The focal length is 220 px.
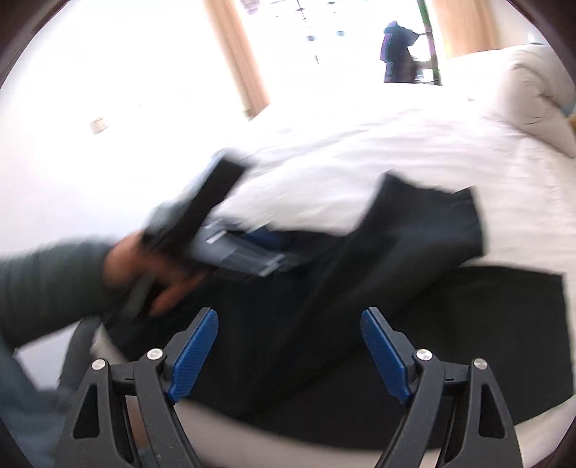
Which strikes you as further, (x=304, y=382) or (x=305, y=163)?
(x=305, y=163)

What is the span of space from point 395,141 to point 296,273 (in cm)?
41.4

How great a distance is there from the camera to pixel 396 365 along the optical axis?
70 millimetres

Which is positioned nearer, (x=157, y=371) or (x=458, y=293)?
(x=157, y=371)

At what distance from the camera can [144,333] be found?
9.83 inches

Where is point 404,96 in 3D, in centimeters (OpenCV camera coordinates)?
(54.8, -71.3, 74.1)

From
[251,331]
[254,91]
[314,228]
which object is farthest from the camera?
[254,91]

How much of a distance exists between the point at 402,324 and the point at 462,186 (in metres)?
0.288

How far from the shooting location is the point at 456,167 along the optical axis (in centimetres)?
32.6

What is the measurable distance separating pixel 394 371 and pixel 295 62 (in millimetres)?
2978

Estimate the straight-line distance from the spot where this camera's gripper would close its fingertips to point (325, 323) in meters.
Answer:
0.098

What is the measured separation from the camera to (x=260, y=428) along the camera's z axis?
0.155 metres

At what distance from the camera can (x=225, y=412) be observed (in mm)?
172

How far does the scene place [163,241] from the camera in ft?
0.606

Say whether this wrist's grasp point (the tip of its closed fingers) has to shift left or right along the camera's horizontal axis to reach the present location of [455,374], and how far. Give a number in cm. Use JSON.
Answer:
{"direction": "right", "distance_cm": 6.4}

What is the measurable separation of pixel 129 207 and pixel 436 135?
1.368 m

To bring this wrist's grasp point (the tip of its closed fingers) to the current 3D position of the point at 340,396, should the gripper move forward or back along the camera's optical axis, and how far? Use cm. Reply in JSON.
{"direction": "forward", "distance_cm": 3.2}

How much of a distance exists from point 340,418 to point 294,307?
0.128 meters

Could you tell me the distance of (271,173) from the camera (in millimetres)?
432

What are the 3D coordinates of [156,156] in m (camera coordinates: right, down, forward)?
(-0.805, -0.567, 1.098)

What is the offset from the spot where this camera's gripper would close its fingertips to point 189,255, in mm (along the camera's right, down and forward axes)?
(-93, -31, 63)

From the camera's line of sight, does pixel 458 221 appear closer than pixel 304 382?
No

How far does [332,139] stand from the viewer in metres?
0.493

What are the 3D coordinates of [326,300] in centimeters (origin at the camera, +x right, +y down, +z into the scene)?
(4.0, 5.4, 22.4)

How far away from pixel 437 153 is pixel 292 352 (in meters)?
0.483

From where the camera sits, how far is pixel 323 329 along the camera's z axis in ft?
0.680

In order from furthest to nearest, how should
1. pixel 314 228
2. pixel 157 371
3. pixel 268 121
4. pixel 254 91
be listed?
1. pixel 254 91
2. pixel 268 121
3. pixel 314 228
4. pixel 157 371
